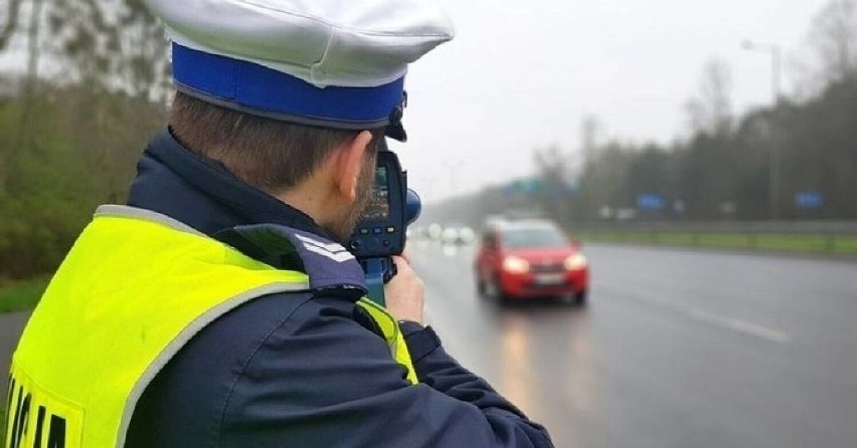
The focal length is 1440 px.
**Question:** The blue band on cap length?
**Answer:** 0.2 m

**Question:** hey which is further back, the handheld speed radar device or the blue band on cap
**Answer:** The handheld speed radar device

